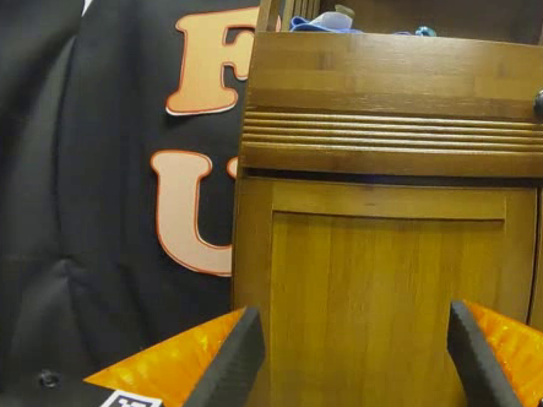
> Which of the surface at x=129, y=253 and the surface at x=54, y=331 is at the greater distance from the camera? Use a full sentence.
Comparing the surface at x=54, y=331 and the surface at x=129, y=253, the more distant object is the surface at x=129, y=253.
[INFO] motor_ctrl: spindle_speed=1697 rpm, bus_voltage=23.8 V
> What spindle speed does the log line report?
The log line reports a spindle speed of 1697 rpm.
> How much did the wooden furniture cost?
Can't tell from the photo
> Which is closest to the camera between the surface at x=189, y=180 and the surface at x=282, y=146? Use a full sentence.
When the surface at x=189, y=180 and the surface at x=282, y=146 are compared by distance to the camera, the closer is the surface at x=282, y=146.
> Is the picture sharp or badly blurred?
Fairly sharp, slightly soft
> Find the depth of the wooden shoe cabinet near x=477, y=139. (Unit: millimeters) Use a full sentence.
The wooden shoe cabinet near x=477, y=139 sits 313 millimetres from the camera.
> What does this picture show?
A brown wooden cabinet stands in front of a black sheet with large pale orange letters on it, with the orange and dark grey fingers of a gripper at the bottom.
